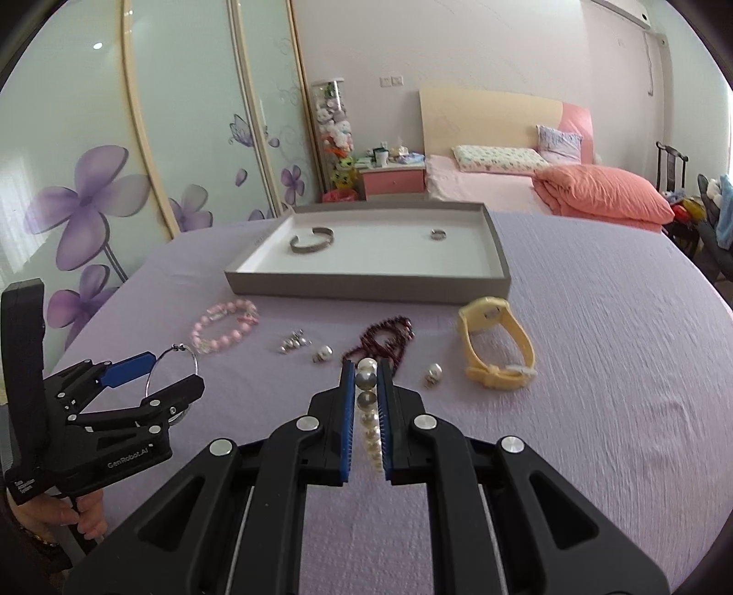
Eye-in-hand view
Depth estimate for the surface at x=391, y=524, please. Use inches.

5.1 inches.

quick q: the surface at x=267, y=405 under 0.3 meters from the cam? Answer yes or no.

Yes.

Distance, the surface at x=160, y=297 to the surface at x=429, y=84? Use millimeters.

2229 millimeters.

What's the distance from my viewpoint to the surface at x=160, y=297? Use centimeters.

37.2 centimeters.

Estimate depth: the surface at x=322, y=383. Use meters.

0.223 meters.

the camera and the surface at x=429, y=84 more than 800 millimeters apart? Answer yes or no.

Yes.

